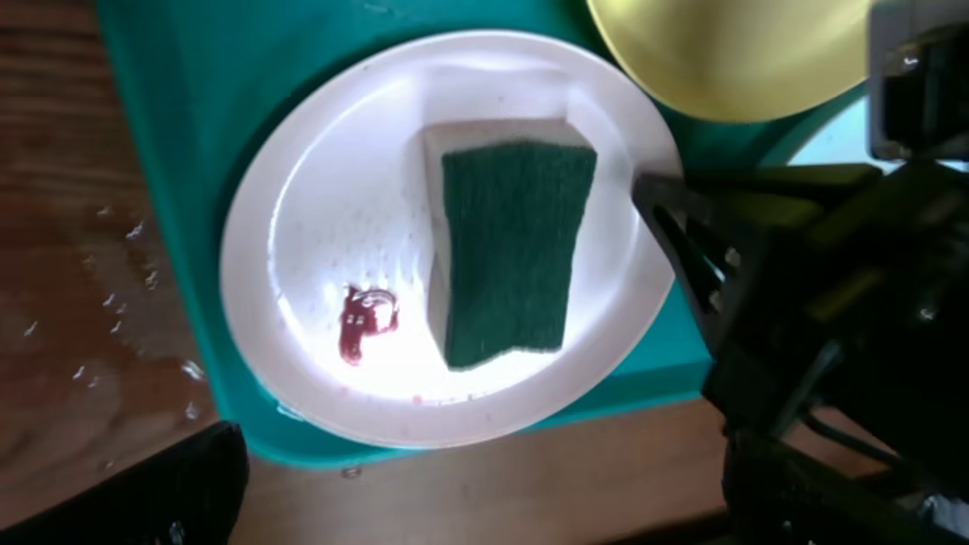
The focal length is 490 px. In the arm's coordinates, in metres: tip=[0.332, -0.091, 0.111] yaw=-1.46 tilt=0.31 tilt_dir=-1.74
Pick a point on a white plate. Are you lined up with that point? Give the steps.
White plate: pixel (327, 226)
Going straight down, the gripper lands at: (396, 209)
Error right in the image ≈ -0.027 m
Error up in the image ≈ -0.004 m
Image right, in the arm's axes = (cos(yaw), sin(yaw)) = (cos(-1.46), sin(-1.46)) = (0.111, -0.994)
Image up, in the arm's axes = (-sin(yaw), cos(yaw)) = (0.994, 0.111)
Move = error right * image right + error up * image up = -0.027 * (0.111, -0.994) + (-0.004) * (0.994, 0.111) = (-0.007, 0.026) m
Goal = tip + move = (0.332, -0.091) + (-0.007, 0.026) = (0.325, -0.065) m
Distance to move = sqrt((-0.007)^2 + 0.026^2) = 0.027 m
Lined up (within 0.02 m)? 0.027 >= 0.02, so no
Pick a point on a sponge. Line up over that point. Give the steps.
Sponge: pixel (520, 180)
Going straight down, the gripper lands at: (396, 209)
Error right in the image ≈ 0.039 m
Error up in the image ≈ 0.019 m
Image right, in the arm's axes = (cos(yaw), sin(yaw)) = (cos(-1.46), sin(-1.46)) = (0.111, -0.994)
Image up, in the arm's axes = (-sin(yaw), cos(yaw)) = (0.994, 0.111)
Move = error right * image right + error up * image up = 0.039 * (0.111, -0.994) + 0.019 * (0.994, 0.111) = (0.023, -0.037) m
Goal = tip + move = (0.332, -0.091) + (0.023, -0.037) = (0.355, -0.128) m
Distance to move = sqrt(0.023^2 + (-0.037)^2) = 0.044 m
Lined up to begin with (within 0.02 m)? 0.044 >= 0.02, so no
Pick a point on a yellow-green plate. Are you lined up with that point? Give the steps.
Yellow-green plate: pixel (742, 61)
Going straight down, the gripper lands at: (396, 209)
Error right in the image ≈ 0.145 m
Error up in the image ≈ 0.050 m
Image right, in the arm's axes = (cos(yaw), sin(yaw)) = (cos(-1.46), sin(-1.46)) = (0.111, -0.994)
Image up, in the arm's axes = (-sin(yaw), cos(yaw)) = (0.994, 0.111)
Move = error right * image right + error up * image up = 0.145 * (0.111, -0.994) + 0.050 * (0.994, 0.111) = (0.066, -0.139) m
Goal = tip + move = (0.332, -0.091) + (0.066, -0.139) = (0.398, -0.230) m
Distance to move = sqrt(0.066^2 + (-0.139)^2) = 0.154 m
Lined up (within 0.02 m)? 0.154 >= 0.02, so no
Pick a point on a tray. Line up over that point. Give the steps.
Tray: pixel (220, 61)
Going straight down, the gripper lands at: (396, 209)
Error right in the image ≈ -0.050 m
Error up in the image ≈ 0.056 m
Image right, in the arm's axes = (cos(yaw), sin(yaw)) = (cos(-1.46), sin(-1.46)) = (0.111, -0.994)
Image up, in the arm's axes = (-sin(yaw), cos(yaw)) = (0.994, 0.111)
Move = error right * image right + error up * image up = -0.050 * (0.111, -0.994) + 0.056 * (0.994, 0.111) = (0.050, 0.056) m
Goal = tip + move = (0.332, -0.091) + (0.050, 0.056) = (0.382, -0.035) m
Distance to move = sqrt(0.050^2 + 0.056^2) = 0.075 m
Lined up to begin with (within 0.02 m)? 0.075 >= 0.02, so no
